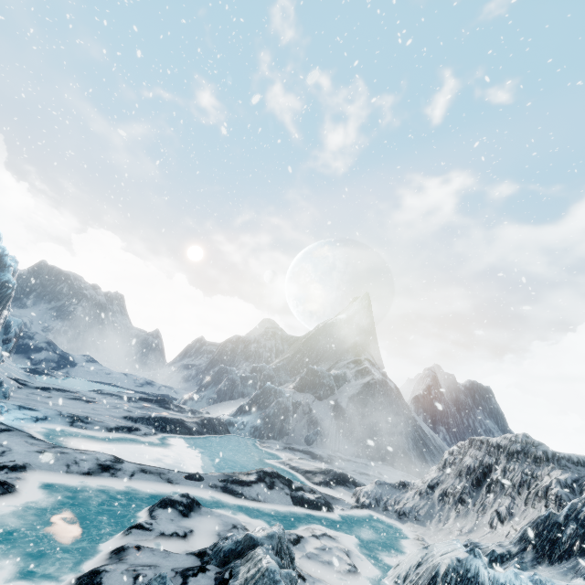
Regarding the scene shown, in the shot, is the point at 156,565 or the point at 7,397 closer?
the point at 156,565

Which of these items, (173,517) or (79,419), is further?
(79,419)

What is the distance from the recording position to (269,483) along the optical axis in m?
13.1

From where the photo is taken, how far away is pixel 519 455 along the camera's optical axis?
14320mm

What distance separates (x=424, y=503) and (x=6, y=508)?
16506 millimetres

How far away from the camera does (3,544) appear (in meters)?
6.30

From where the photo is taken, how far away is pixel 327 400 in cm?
4034

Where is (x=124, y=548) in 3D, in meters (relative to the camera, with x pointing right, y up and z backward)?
(-3.66, -5.59, -6.38)

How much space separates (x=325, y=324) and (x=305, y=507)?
54532 millimetres

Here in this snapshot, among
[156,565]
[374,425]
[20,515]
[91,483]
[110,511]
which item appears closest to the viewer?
[156,565]

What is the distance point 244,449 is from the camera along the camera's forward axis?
81.6 feet

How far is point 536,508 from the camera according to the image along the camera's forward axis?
12031 millimetres

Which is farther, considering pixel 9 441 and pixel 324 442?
pixel 324 442

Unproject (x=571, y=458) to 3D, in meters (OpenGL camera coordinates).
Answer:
(12.75, -7.58, -13.36)

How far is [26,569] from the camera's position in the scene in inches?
226

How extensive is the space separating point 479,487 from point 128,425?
20606 millimetres

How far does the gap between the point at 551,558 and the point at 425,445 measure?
3197cm

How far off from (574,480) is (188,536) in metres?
15.5

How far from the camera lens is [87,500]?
8.92 metres

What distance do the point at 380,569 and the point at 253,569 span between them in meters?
6.49

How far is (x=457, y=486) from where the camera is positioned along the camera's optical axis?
48.3 feet

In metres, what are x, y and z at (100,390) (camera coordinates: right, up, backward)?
(-22.51, -11.50, -34.22)

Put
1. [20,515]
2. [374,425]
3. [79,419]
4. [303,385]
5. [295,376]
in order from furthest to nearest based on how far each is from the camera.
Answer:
[295,376] > [303,385] > [374,425] > [79,419] > [20,515]
